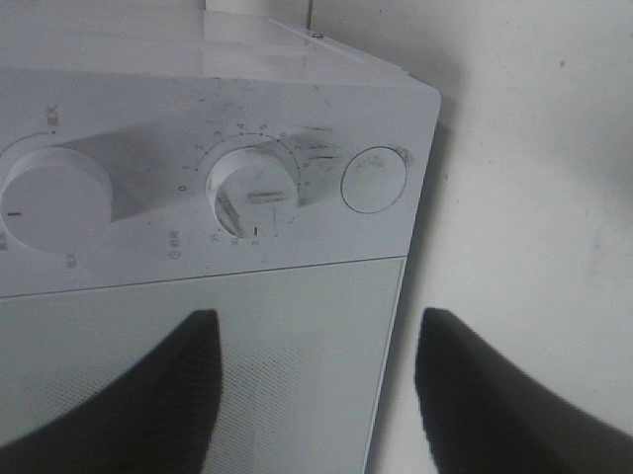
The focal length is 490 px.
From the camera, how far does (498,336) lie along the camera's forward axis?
0.234m

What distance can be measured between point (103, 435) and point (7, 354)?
186 mm

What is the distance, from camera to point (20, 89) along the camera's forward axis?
175 mm

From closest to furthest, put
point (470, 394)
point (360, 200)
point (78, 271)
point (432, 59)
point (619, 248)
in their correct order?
point (470, 394), point (619, 248), point (78, 271), point (360, 200), point (432, 59)

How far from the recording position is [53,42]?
0.218 m

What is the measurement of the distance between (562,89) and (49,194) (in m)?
0.195

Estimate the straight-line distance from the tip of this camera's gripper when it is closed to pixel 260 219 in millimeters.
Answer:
98

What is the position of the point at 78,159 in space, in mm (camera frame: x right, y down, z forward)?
(-87, -21, 182)

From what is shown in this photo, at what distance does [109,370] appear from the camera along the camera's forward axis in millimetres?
239

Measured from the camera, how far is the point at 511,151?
0.219 metres

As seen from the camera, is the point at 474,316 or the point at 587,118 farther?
the point at 474,316

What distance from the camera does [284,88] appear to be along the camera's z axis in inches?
8.11

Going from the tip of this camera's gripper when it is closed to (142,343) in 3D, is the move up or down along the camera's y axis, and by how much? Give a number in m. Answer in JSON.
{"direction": "down", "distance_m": 0.029}

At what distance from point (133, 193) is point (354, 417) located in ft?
0.657

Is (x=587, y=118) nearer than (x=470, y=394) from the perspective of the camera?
No

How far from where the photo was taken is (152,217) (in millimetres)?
211

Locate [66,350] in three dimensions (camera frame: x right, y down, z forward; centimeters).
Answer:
(-11.3, 6.0, 22.7)

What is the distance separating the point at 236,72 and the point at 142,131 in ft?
0.152

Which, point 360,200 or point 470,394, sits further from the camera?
point 360,200

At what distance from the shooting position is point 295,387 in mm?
286

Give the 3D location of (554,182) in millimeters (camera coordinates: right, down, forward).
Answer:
(95, -14, 199)

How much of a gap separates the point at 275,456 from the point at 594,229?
0.224 meters

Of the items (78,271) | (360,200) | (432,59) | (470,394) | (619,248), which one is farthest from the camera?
(432,59)

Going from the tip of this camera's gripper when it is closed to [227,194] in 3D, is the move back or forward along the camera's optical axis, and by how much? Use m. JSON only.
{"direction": "forward", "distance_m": 0.080}

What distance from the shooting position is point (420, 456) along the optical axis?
30.6 centimetres

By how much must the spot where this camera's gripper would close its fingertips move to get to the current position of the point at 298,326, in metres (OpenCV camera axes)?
(-0.010, 0.027, 0.146)
